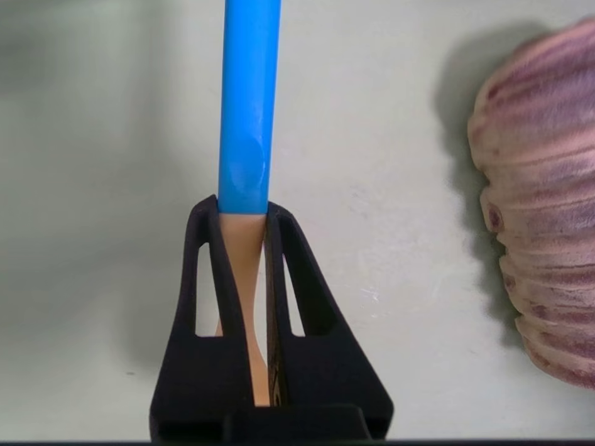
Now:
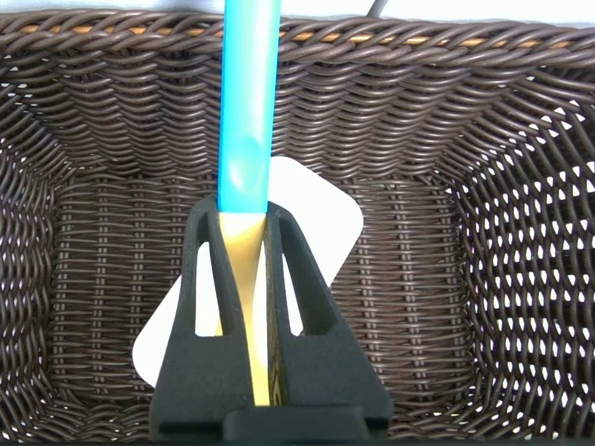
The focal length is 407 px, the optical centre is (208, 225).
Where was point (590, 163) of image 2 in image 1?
out of view
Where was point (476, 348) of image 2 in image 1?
out of view
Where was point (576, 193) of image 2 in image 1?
out of view
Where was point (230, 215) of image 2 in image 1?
moved
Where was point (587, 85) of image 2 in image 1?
out of view
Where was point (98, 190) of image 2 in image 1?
out of view
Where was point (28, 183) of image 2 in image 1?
out of view
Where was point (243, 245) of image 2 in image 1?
moved
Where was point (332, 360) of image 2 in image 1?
on the gripper
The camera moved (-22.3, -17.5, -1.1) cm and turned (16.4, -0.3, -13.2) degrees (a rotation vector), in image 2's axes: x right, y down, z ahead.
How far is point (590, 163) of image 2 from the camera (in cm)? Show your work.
In image 1: out of view, so can't triangulate
Depth by eye: about 17.2 cm
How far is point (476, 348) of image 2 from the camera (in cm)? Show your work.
In image 1: out of view, so can't triangulate
Depth by eye: about 22.1 cm
